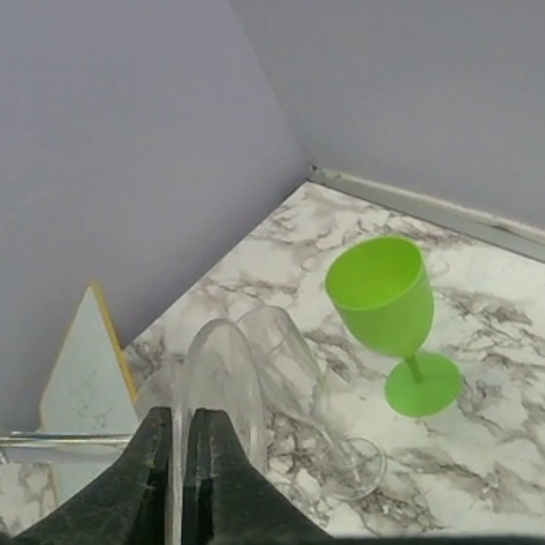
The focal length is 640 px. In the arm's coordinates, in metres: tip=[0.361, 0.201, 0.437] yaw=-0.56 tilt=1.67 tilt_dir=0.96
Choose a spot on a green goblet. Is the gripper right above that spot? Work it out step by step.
Green goblet: at (392, 314)
Spot straight below the gripper: below the image
Offset right in the image ≈ 0.034 m
Offset up in the image ≈ 0.280 m
Image right, in the arm's axes = (cos(yaw), sin(yaw)) = (cos(-0.56), sin(-0.56)) = (0.847, -0.531)
Image up, in the arm's axes = (-sin(yaw), cos(yaw)) = (0.531, 0.847)
Move = offset right × image right + offset up × image up = 0.034 × (0.847, -0.531) + 0.280 × (0.531, 0.847) = (0.177, 0.219) m
Target = tip + move = (0.361, 0.201) + (0.177, 0.219) = (0.538, 0.420) m
Length of the move = √(0.177² + 0.219²) = 0.282 m
Lined up (within 0.02 m)? 0.282 ≥ 0.02, so no
